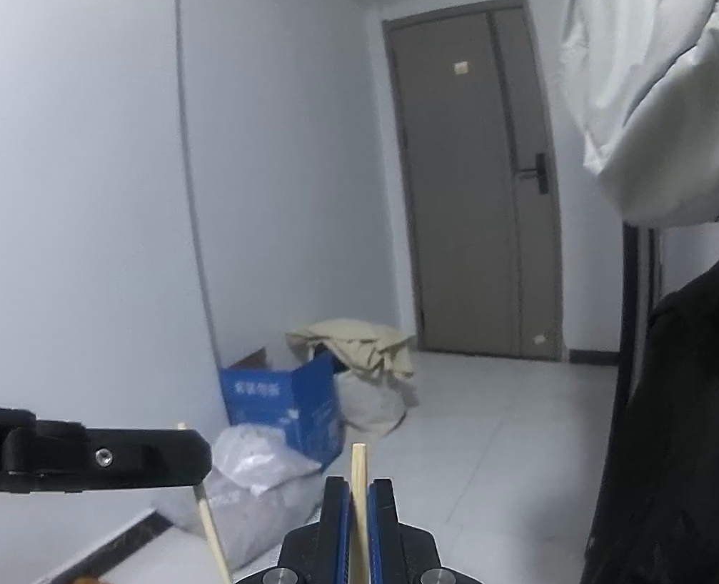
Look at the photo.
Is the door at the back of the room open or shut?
Shut.
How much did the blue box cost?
Can't tell from the photo.
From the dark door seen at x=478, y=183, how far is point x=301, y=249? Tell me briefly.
About 108 cm apart.
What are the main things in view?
Door, cardboard box, bags, cloth, wooden sticks, gripper, hanging fabric.
